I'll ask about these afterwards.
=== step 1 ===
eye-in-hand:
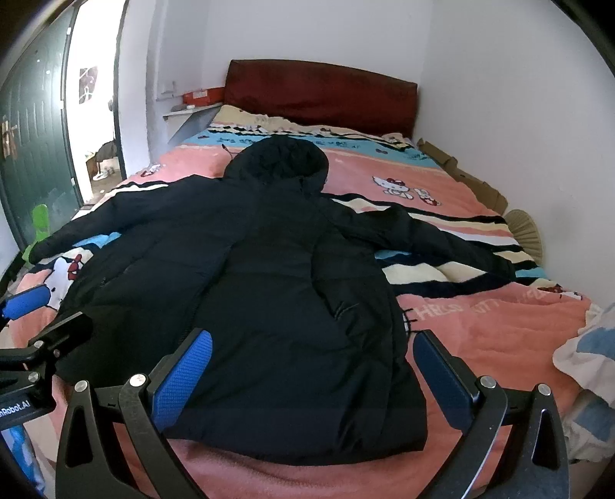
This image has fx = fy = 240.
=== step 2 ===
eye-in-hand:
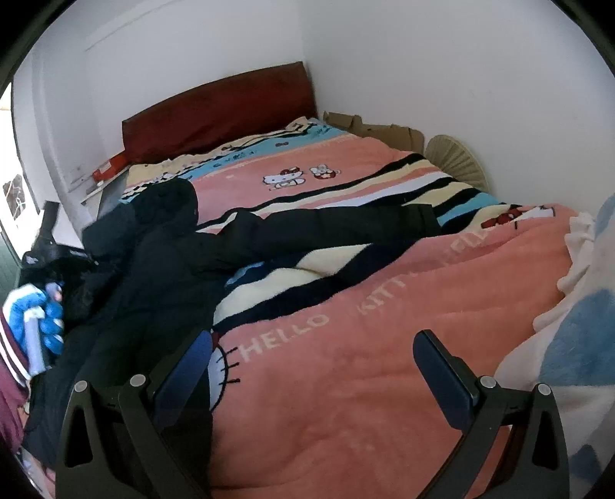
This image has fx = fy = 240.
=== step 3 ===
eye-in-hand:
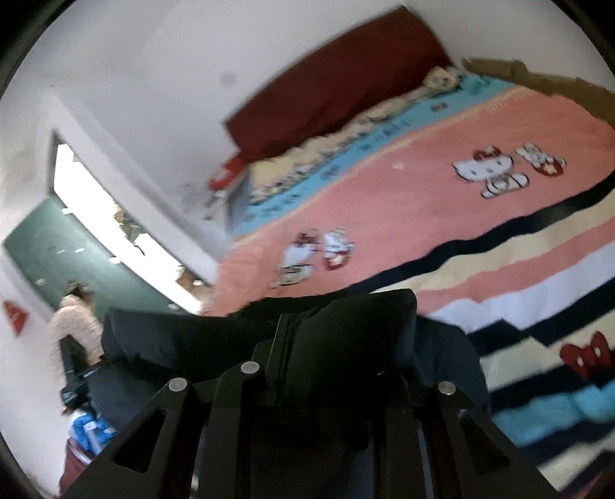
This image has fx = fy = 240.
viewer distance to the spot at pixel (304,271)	570 mm
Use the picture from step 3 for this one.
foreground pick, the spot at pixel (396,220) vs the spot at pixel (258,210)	the spot at pixel (396,220)
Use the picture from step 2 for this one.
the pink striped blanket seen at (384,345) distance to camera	220 mm
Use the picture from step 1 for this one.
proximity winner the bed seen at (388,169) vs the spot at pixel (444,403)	the spot at pixel (444,403)
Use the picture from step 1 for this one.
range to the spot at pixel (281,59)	1241 mm
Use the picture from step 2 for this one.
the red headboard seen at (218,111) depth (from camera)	1292 mm
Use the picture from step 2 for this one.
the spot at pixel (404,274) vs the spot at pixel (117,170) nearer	the spot at pixel (404,274)
